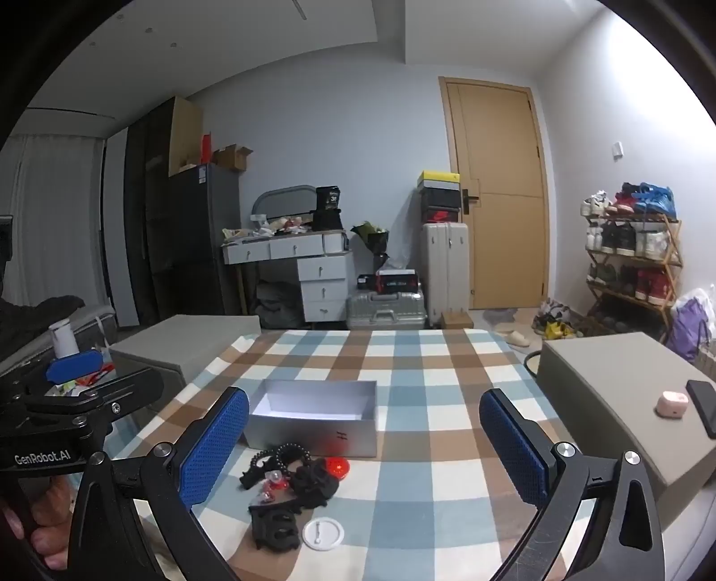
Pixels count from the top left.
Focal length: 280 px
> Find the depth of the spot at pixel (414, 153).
1.98 meters
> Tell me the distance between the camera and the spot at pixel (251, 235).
1.93 meters
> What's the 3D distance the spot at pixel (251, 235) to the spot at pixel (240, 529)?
2.05 meters
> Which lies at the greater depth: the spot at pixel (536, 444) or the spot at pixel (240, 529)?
The spot at pixel (240, 529)
